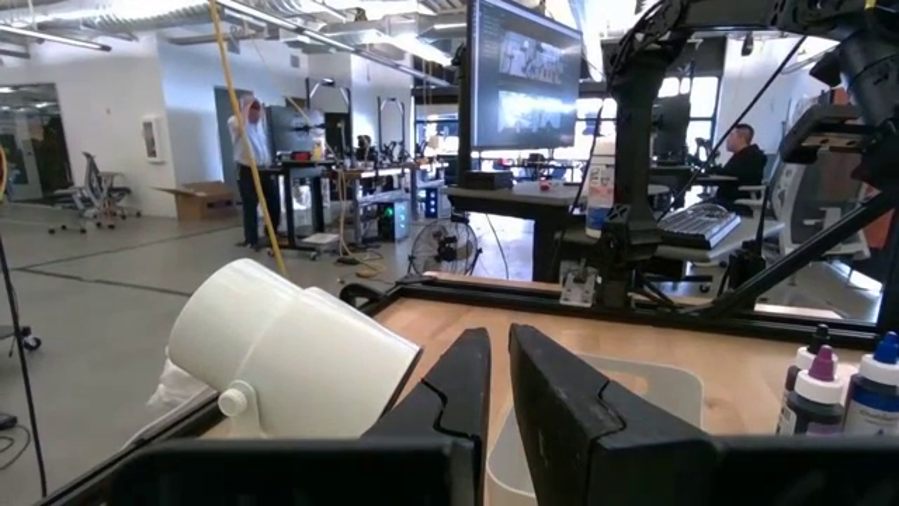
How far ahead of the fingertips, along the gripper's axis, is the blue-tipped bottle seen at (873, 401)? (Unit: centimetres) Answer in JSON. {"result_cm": 21.1}
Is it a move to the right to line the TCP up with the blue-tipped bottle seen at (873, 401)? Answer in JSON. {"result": true}
